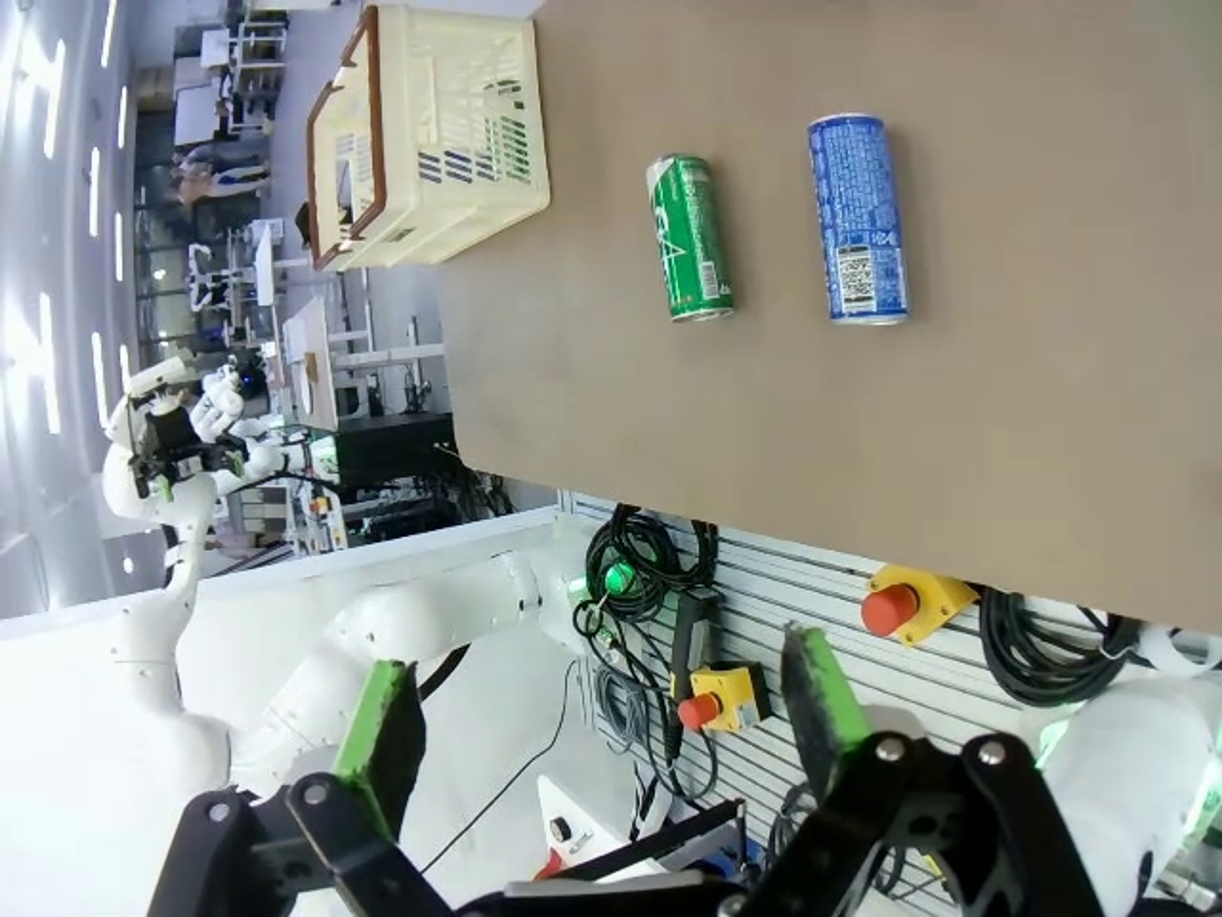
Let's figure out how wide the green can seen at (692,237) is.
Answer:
Close to 5.1 centimetres.
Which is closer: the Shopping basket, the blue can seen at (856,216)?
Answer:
The blue can sits closer.
